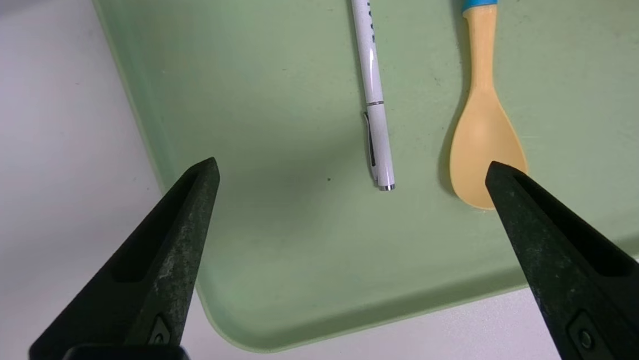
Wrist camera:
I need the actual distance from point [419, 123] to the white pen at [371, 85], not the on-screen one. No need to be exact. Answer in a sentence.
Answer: Measured point to point, point [419, 123] and the white pen at [371, 85] are 3 cm apart.
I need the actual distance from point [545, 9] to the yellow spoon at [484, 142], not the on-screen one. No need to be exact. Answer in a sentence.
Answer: Measured point to point, point [545, 9] and the yellow spoon at [484, 142] are 8 cm apart.
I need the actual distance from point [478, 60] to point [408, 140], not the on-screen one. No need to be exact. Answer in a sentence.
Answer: Measured point to point, point [478, 60] and point [408, 140] are 5 cm apart.
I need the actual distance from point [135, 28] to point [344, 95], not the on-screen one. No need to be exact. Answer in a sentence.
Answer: Measured point to point, point [135, 28] and point [344, 95] are 12 cm apart.
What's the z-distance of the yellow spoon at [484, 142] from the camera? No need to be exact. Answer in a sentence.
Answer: The distance between the camera and the yellow spoon at [484, 142] comes out to 19 cm.
